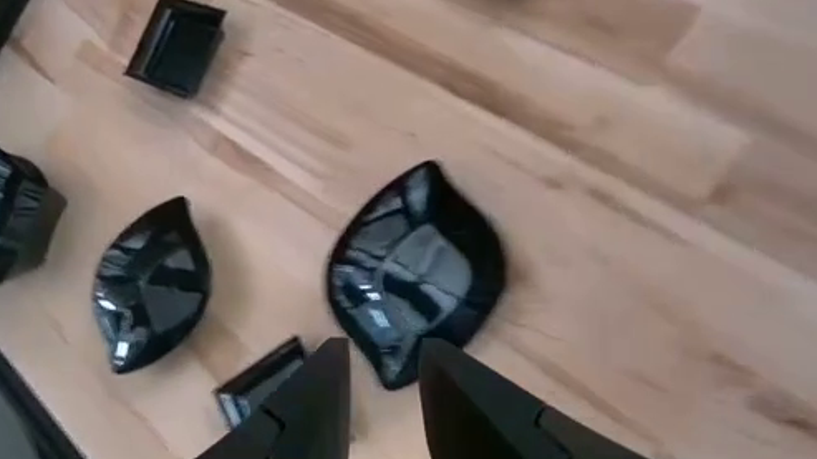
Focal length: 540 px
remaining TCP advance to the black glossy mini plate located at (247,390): 15.9cm
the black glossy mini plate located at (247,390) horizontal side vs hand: Left
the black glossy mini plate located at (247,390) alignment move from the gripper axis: Left: 6.3cm, then down: 11.4cm
